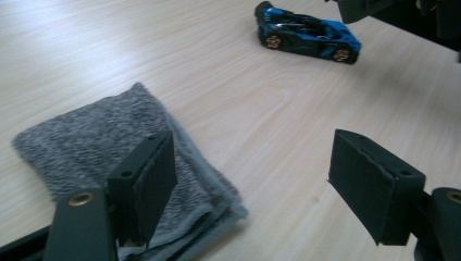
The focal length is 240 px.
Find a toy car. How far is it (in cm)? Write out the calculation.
Pixel: (294, 33)
Opposite edges: (257, 21), (358, 51)
Apparent size = √((358 - 257)² + (51 - 21)²) = 105 px
True size ≈ 13.5 cm
Distance from the camera = focal length × true size / apparent size = 240 × 13.5 / 105 = 30.9 cm
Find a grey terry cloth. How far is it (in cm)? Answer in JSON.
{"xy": [75, 146], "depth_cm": 15.5}
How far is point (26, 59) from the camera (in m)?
0.24
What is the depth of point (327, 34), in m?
0.30
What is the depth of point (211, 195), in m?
0.14
